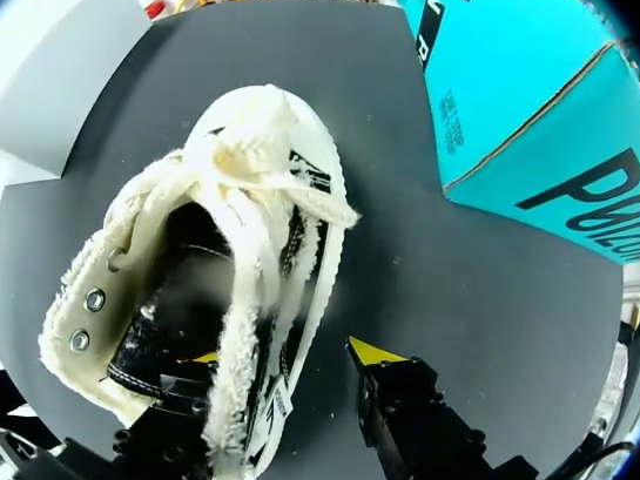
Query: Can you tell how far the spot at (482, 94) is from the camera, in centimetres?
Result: 9.4 centimeters
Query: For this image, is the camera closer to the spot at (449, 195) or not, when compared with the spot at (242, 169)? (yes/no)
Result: no
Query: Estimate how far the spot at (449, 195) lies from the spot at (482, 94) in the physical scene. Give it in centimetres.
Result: 7.3 centimeters
